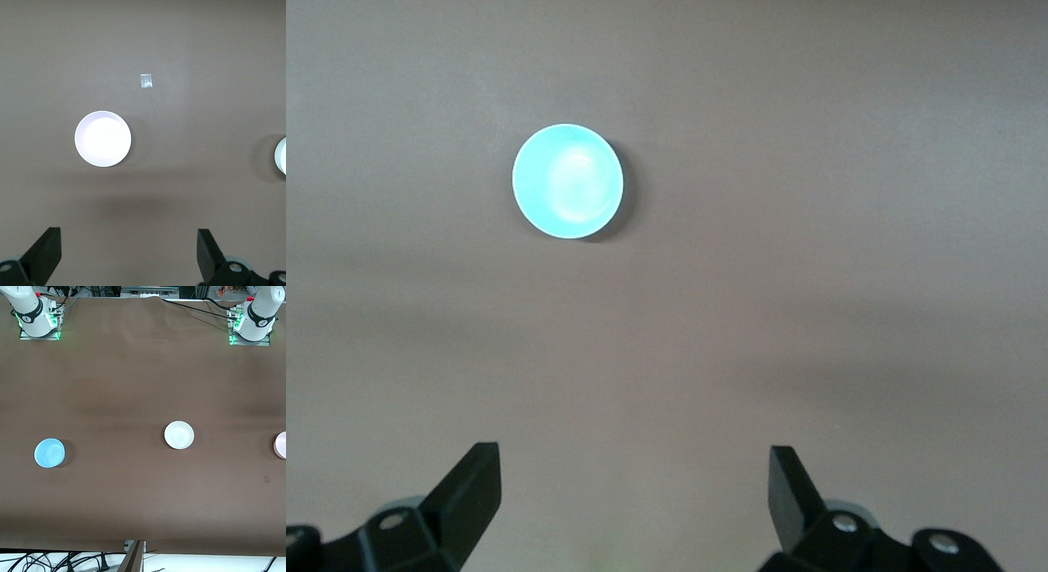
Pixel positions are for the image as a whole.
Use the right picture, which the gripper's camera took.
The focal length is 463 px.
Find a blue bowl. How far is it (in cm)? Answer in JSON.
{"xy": [568, 183], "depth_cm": 53.0}
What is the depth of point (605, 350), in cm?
57.5
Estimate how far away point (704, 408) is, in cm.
58.3
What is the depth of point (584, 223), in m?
0.532
